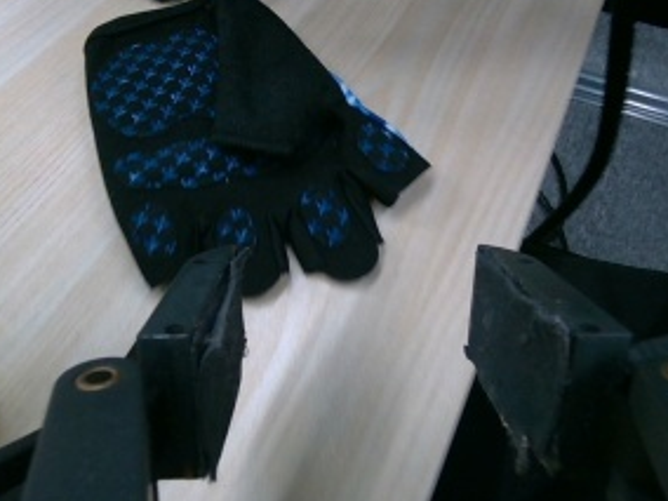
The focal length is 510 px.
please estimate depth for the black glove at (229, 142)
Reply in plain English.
158 millimeters or so.
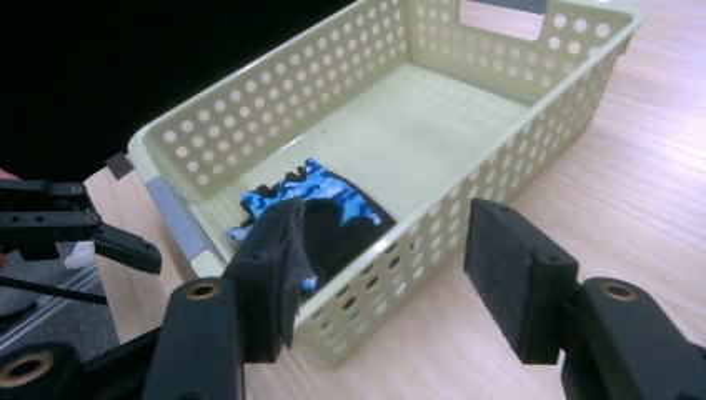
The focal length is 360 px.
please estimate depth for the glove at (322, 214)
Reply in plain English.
251 millimeters or so.
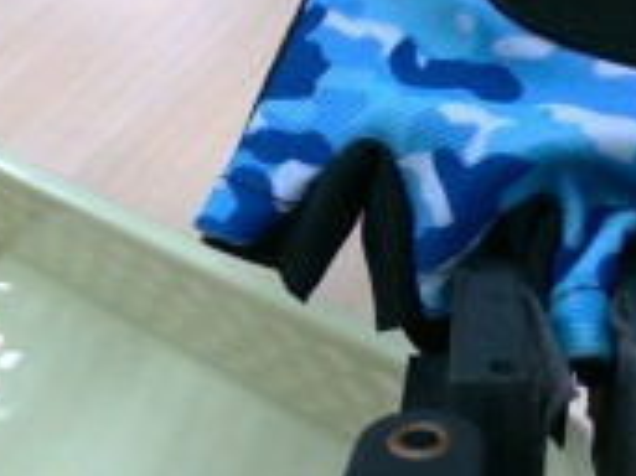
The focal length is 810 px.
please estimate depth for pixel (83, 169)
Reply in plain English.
366 millimeters or so.
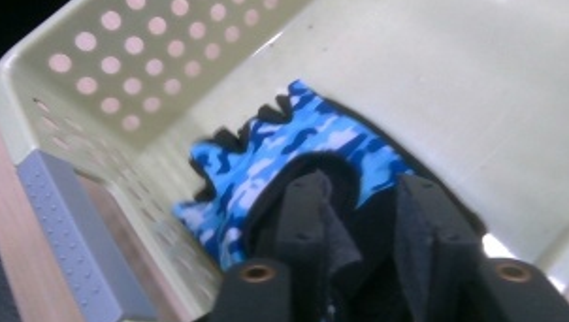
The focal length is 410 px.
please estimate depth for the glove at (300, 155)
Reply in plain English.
177 millimeters or so.
